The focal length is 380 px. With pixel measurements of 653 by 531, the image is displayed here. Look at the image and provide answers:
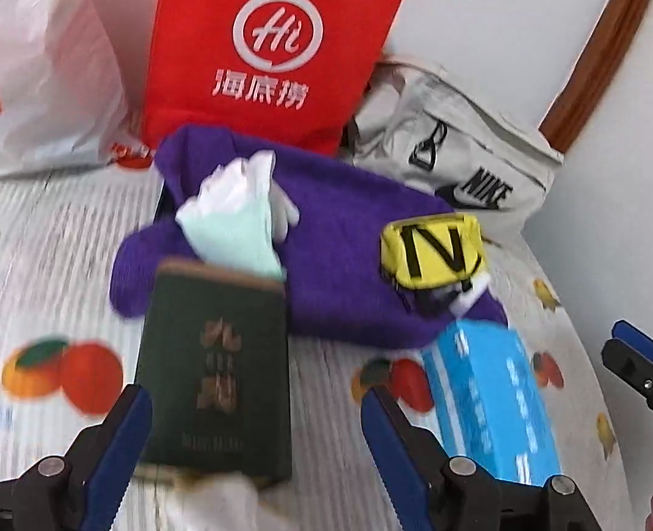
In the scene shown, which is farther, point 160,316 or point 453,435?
point 453,435

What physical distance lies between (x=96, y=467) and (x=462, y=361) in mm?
266

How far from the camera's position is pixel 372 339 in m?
0.294

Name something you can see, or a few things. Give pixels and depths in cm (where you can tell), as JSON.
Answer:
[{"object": "white glove", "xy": [237, 211], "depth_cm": 25.3}, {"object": "loose tissue", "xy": [233, 511]}, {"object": "dark green box", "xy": [216, 370], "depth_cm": 16.9}, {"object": "grey Nike bag", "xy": [457, 156], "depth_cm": 43.0}, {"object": "purple towel", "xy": [341, 261], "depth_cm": 35.3}, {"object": "yellow mesh pouch", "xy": [434, 251]}]

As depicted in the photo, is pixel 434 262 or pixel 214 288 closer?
pixel 214 288

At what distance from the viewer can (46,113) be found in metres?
0.217

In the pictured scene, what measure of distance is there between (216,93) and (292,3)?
0.120 meters

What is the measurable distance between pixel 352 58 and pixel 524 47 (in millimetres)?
405

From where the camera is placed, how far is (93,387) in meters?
0.187

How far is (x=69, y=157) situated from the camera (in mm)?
267

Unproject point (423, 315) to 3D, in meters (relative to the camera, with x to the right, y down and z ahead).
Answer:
(0.090, 0.044, 0.335)

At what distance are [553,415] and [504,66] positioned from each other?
0.541m

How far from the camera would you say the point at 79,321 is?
0.688 feet

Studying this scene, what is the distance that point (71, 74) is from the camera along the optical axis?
0.214 metres

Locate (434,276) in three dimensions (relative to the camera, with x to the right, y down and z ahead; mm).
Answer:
(103, 9, 345)

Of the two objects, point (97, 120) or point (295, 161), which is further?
point (295, 161)

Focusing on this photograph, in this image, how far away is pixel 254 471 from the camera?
0.146m

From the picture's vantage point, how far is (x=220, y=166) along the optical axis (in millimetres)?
360
